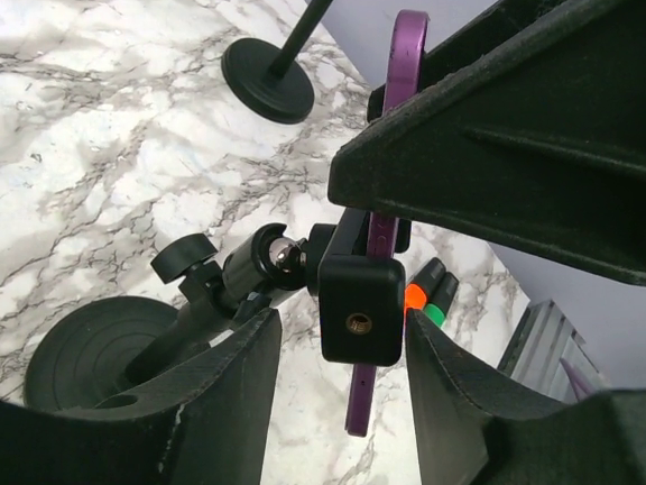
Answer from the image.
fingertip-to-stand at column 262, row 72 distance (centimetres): 42.5
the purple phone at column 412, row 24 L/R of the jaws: right
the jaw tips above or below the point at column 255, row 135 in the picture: below
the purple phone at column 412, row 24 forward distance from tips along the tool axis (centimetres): 2.9
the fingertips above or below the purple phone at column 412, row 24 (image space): below
